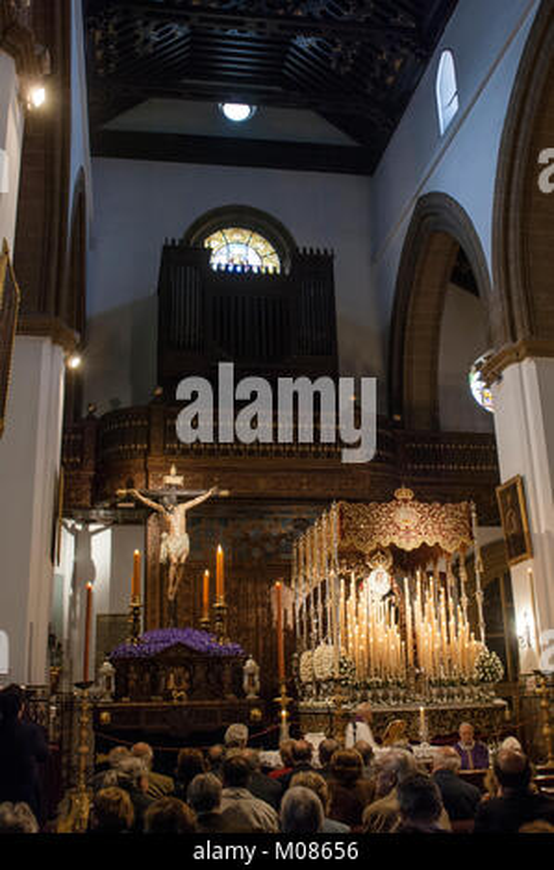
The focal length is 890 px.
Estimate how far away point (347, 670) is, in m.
8.852
